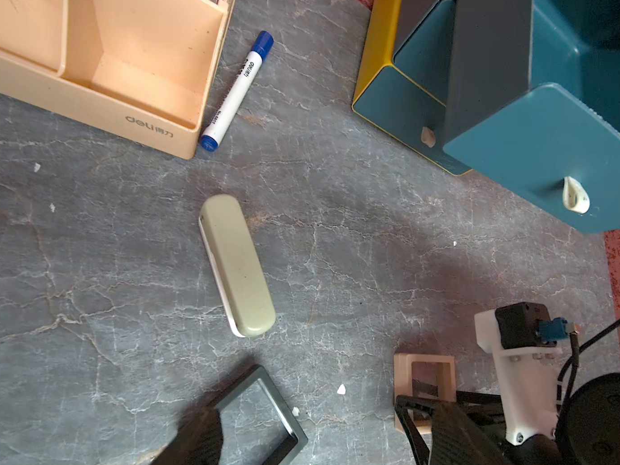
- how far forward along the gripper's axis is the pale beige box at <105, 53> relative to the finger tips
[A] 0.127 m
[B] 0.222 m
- B
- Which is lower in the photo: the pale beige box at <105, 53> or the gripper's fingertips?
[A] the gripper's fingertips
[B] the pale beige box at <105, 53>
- A
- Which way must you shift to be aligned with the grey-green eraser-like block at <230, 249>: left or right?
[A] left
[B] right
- A
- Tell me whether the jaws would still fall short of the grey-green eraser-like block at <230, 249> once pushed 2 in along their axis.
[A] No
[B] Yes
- B
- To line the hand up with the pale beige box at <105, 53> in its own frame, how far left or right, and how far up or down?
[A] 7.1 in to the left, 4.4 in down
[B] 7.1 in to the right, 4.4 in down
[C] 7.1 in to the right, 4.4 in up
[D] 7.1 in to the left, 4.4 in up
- D
